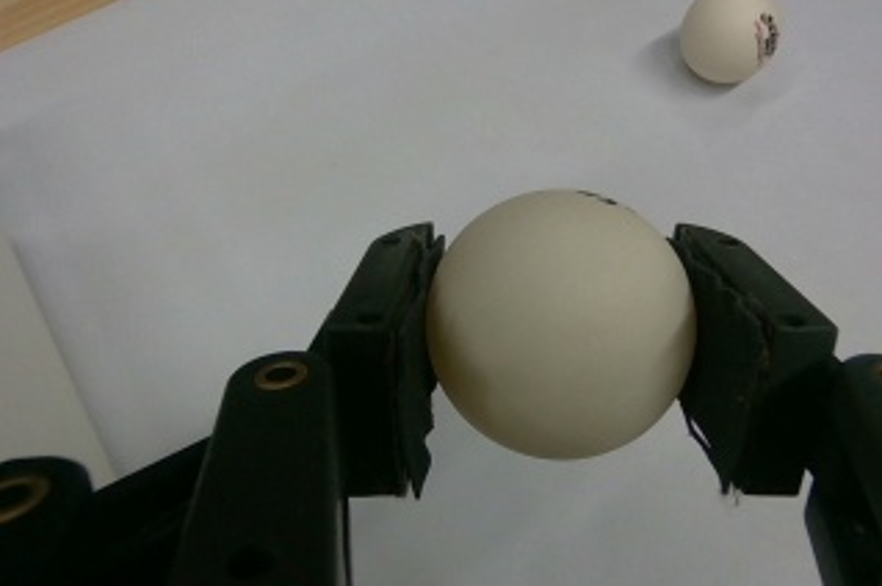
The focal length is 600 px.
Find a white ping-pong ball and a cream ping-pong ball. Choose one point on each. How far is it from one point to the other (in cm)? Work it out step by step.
White ping-pong ball: pixel (731, 26), depth ≈ 23.6 cm
Cream ping-pong ball: pixel (559, 319), depth ≈ 7.6 cm
Difference in the image plane ≈ 13.0 cm
Depth difference = 23.6 − 7.6 = 16.0 cm
Straight-line distance = √(difference in the image plane² + depth difference²) = √(13.0² + 16.0²) = 20.6 cm
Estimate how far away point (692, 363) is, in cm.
8.7
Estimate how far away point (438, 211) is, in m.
0.234
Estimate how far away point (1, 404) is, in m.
0.144
